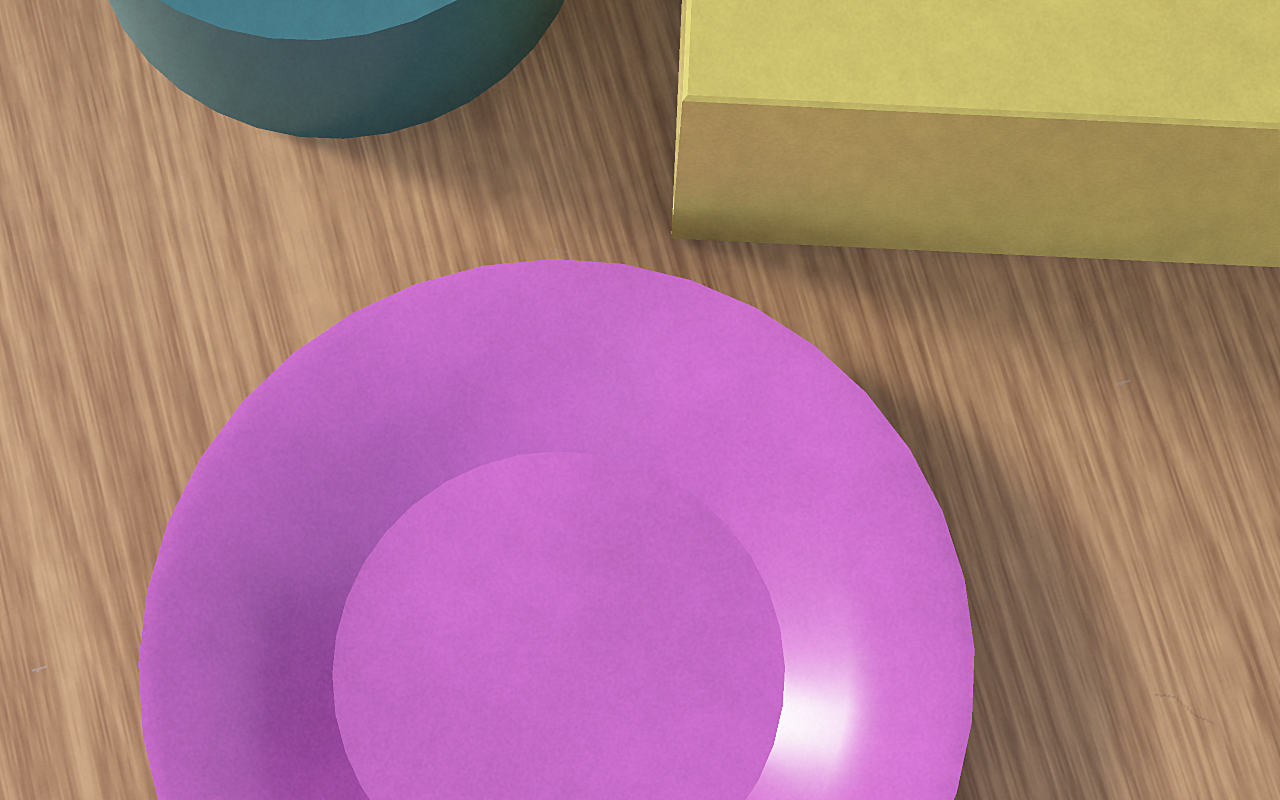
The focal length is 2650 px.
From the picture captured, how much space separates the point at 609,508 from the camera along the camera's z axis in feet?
1.593

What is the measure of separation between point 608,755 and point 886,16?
14.0 centimetres

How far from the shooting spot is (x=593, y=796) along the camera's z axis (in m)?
0.472

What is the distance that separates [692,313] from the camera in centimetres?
48.1

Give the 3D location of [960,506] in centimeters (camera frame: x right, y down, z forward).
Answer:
(5.9, 2.0, 49.1)

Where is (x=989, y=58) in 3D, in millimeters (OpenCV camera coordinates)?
(58, -56, 437)

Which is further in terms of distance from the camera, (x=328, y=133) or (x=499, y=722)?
(x=328, y=133)

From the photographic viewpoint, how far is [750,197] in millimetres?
479

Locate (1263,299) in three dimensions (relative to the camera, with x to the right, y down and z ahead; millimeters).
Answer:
(118, -19, 502)

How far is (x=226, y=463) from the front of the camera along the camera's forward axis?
0.472 meters

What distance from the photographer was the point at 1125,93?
1.430ft

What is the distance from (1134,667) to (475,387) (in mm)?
130

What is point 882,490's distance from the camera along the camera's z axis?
47.4 cm

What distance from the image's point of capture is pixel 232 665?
1.536ft

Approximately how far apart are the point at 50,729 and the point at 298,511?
0.195 feet

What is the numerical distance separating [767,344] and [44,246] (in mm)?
139

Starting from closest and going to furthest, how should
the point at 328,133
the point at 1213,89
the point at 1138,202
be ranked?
the point at 1213,89
the point at 1138,202
the point at 328,133

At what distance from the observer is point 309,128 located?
1.652ft

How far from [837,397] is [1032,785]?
78mm

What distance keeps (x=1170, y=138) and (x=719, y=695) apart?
0.416 feet

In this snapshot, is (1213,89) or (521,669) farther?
(521,669)

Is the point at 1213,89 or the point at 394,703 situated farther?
the point at 394,703

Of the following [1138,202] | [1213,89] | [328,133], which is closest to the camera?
[1213,89]
